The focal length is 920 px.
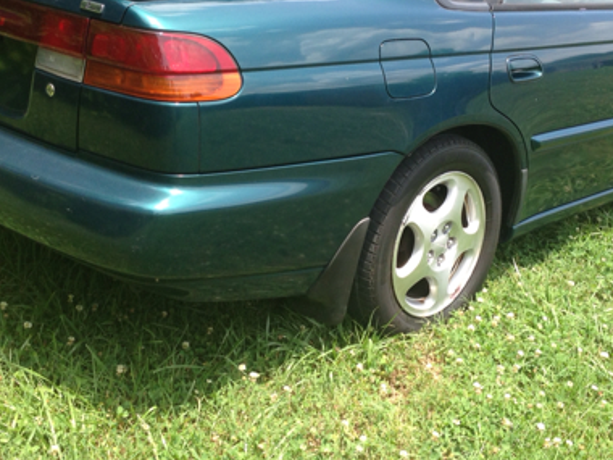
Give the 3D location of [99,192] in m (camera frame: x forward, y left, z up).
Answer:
(2.23, 0.50, 0.09)

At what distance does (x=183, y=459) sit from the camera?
7.89 feet

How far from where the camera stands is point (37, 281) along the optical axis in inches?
121

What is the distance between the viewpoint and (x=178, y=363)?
2.78m

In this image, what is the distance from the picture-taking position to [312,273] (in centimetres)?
259

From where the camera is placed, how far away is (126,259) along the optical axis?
2.23 meters

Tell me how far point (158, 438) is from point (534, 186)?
5.24 ft

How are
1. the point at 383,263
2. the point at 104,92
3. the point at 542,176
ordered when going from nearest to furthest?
the point at 104,92 → the point at 383,263 → the point at 542,176

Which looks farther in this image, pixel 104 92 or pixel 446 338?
pixel 446 338

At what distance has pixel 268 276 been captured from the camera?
8.17ft

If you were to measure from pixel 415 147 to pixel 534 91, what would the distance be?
618 millimetres

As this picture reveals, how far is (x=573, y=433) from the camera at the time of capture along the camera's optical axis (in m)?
2.68

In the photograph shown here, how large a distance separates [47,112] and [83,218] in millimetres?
321

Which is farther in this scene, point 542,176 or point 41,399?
point 542,176

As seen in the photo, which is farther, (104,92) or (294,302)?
(294,302)

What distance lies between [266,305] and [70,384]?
2.36 feet

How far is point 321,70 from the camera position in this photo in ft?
7.78

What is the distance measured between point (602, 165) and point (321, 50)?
1681 mm

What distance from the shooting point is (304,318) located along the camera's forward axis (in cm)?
305

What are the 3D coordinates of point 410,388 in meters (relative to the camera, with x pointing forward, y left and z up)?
(2.82, -0.32, -0.48)

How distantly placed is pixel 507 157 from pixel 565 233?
0.97m

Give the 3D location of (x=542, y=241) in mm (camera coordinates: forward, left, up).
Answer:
(3913, -1013, -49)

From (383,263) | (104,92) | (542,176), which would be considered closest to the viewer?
(104,92)
